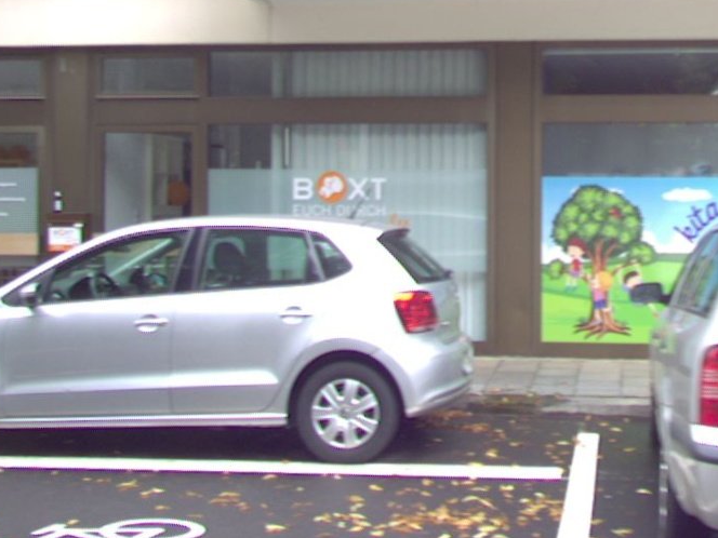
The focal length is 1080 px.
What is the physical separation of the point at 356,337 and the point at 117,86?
5.68 m

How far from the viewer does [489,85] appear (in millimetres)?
9660

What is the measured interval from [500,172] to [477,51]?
1.12 meters

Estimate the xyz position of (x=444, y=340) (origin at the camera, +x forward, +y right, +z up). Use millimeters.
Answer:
(6598, 538, -426)

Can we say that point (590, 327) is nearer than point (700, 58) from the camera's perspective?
Yes

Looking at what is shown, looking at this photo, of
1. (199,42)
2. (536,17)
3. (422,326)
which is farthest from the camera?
(199,42)

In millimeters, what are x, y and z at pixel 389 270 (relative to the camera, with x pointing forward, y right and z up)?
(6422, 200, -9)

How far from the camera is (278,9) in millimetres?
9853

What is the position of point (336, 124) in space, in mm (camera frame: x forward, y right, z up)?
(9922, -175, 1277)

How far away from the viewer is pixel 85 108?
10.5 m

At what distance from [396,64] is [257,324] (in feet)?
13.8

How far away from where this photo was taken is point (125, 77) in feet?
36.5

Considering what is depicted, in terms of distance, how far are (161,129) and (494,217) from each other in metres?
3.20

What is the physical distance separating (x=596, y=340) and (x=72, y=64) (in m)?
5.45

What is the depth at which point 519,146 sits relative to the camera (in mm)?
9507

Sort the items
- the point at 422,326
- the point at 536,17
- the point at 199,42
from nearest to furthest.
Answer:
the point at 422,326 → the point at 536,17 → the point at 199,42

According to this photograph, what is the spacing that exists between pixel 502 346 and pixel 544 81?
7.64 ft

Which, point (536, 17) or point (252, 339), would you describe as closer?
point (252, 339)

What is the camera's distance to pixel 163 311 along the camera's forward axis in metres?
6.56

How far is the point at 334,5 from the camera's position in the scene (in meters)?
9.73

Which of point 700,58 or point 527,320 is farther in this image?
point 700,58

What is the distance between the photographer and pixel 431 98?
967 cm

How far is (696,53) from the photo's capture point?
30.8 ft
